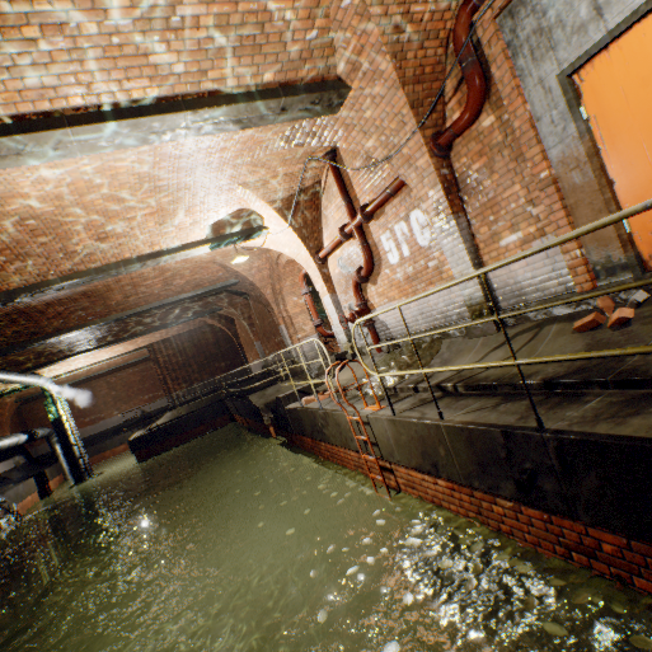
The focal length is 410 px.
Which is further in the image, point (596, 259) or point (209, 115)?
point (209, 115)

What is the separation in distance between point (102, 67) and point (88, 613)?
17855 mm

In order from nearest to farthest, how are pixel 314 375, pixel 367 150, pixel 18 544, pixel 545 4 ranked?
1. pixel 545 4
2. pixel 367 150
3. pixel 314 375
4. pixel 18 544

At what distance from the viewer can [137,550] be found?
1835 centimetres

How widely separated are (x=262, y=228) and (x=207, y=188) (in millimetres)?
2385

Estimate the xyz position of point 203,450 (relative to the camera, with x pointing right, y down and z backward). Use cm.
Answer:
(-631, 645, -2061)

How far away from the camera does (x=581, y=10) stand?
3971 millimetres

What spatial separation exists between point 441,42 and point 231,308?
49.7 ft

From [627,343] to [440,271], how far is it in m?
3.38

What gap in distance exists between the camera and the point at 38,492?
1944 centimetres

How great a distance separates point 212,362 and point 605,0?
73.7ft

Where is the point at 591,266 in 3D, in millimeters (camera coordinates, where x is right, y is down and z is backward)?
(2954, -657, -4623)

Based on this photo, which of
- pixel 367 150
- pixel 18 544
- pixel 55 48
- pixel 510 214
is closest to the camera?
pixel 55 48

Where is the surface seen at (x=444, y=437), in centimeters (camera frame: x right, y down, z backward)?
(123, 117, -424)

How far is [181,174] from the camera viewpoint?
706 centimetres

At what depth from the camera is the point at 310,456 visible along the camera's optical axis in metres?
9.27

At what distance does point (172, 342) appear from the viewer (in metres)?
23.0

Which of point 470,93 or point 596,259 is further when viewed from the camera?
point 470,93

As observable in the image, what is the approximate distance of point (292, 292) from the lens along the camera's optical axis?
14.7m

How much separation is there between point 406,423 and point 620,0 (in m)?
4.46

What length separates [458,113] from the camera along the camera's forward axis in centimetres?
563

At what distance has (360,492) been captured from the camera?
735cm

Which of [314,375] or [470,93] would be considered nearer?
[470,93]
